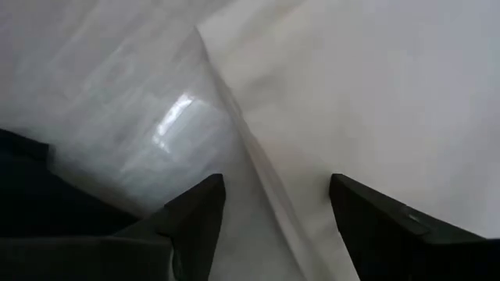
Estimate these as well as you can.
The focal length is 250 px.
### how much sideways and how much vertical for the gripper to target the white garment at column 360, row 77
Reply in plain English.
4.0 cm to the right and 4.4 cm up, then it's aligned.

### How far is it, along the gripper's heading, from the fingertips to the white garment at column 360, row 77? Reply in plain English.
Approx. 2.4 cm.

